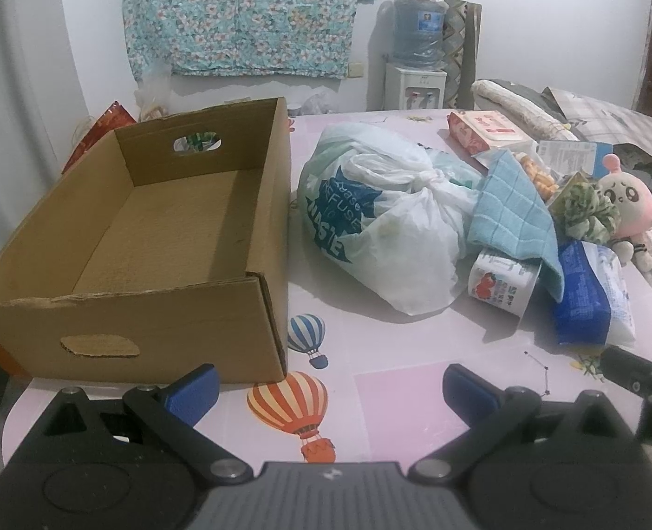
the knotted white plastic bag near (384, 220) distance from lens:
28.3cm
the pink bench near (374, 364) z distance from camera:
26.7cm
closer to viewer the spot at pixel (593, 404) vs the spot at pixel (531, 316):
The spot at pixel (593, 404)
far object the spot at pixel (307, 374) vs the spot at pixel (383, 29):
The spot at pixel (383, 29)
which nearer the spot at pixel (553, 75) or the spot at pixel (451, 193):
The spot at pixel (451, 193)
